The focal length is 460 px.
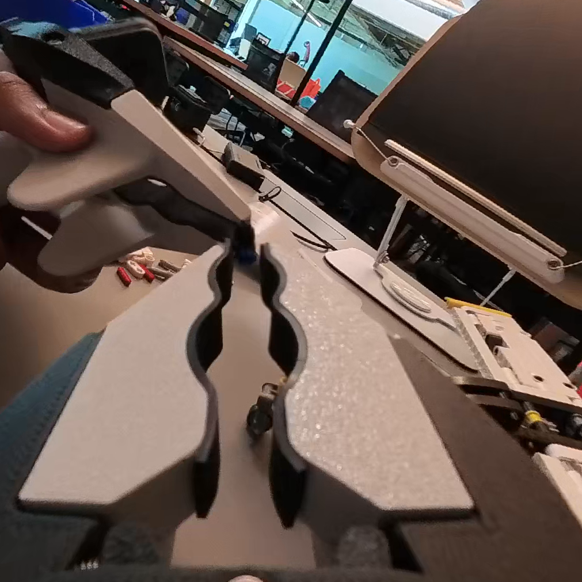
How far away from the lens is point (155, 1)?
235.5 cm

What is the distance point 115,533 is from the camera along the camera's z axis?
0.058 m

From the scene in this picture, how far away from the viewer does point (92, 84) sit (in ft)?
0.524

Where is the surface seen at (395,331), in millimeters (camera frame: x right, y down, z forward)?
(110, 44, 518)

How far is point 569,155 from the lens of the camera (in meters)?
0.498

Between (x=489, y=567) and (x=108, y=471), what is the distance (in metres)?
0.052

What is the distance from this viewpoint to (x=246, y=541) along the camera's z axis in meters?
0.191

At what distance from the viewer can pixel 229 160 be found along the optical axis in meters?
0.701

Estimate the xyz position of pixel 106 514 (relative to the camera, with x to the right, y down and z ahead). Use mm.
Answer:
(-25, 30, 61)

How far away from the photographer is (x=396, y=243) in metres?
3.930

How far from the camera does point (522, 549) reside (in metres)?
0.062

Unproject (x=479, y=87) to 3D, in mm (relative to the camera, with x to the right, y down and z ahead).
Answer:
(205, -227, 535)

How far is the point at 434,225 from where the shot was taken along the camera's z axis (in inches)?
88.49
